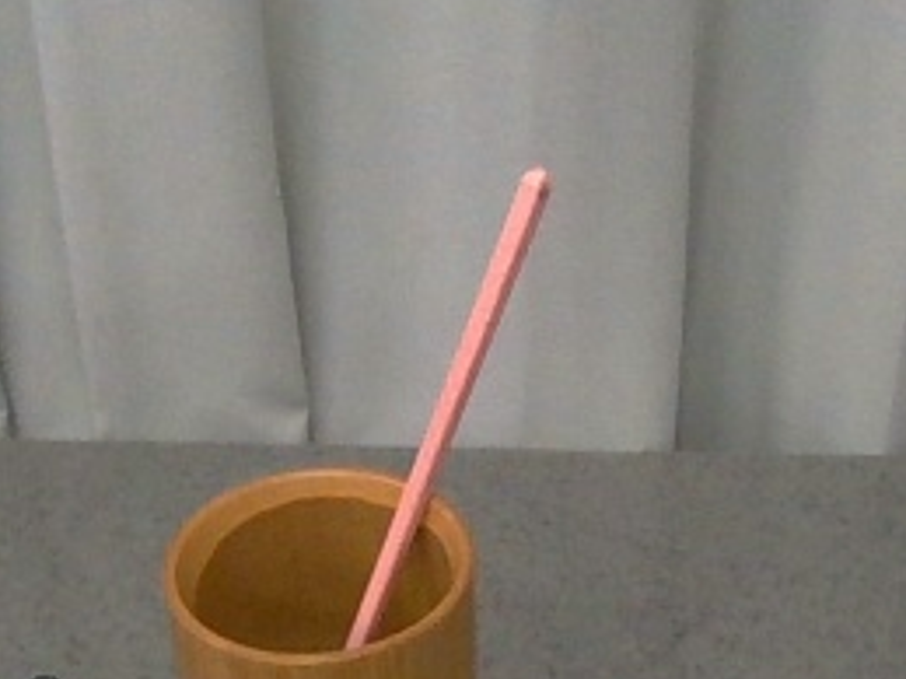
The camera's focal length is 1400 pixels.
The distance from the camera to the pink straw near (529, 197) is 14.5 inches.
